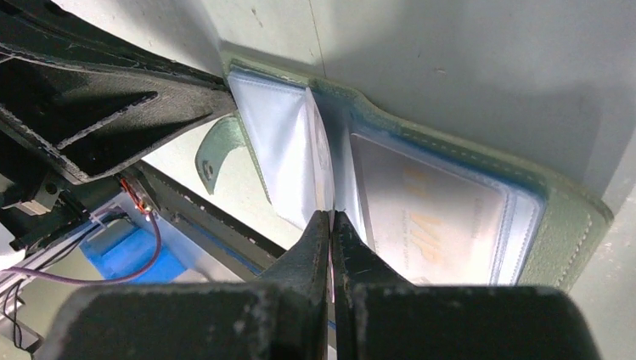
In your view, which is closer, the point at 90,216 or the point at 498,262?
the point at 498,262

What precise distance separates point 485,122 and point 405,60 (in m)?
0.029

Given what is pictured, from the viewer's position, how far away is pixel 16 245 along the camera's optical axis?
0.415m

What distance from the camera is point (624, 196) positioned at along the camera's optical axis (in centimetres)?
8.8

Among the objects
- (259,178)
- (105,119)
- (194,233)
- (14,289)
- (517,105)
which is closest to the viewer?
(517,105)

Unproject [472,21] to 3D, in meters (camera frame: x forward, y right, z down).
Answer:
(0.086, 0.038, -0.039)

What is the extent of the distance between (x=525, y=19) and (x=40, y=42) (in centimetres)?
16.4

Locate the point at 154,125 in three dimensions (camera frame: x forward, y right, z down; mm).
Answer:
(179, -79, -26)

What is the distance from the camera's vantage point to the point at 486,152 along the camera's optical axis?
10.7cm

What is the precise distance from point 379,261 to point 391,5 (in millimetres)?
69

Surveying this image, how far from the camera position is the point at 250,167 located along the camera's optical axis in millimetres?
232

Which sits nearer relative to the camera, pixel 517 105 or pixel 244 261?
pixel 517 105

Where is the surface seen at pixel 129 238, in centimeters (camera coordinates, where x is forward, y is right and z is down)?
(80.4, -40.7, 12.6)

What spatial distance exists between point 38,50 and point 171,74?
46 mm

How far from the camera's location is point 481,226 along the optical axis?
0.401 feet

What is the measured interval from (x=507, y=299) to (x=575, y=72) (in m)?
0.070

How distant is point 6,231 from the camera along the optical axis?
413 mm

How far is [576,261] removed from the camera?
0.357ft

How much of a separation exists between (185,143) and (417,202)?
207 mm

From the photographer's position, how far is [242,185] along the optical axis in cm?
26.1

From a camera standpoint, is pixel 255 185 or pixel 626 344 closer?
pixel 626 344

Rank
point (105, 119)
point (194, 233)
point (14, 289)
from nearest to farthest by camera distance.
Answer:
point (105, 119)
point (194, 233)
point (14, 289)

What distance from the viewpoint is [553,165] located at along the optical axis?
0.314 ft
